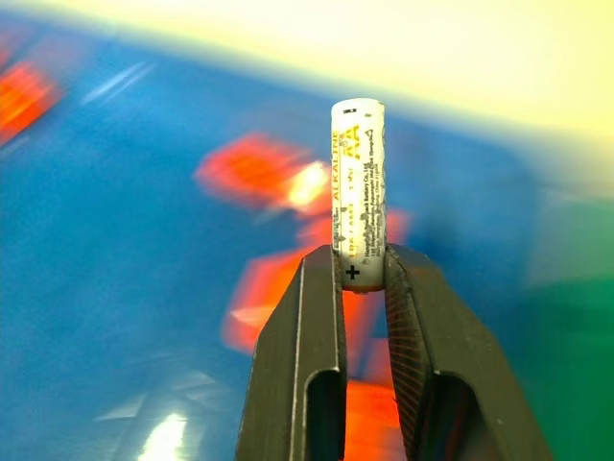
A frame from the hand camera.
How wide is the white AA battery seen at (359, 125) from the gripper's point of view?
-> 0.013 m.
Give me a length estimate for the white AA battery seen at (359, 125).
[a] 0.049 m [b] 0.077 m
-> [a]
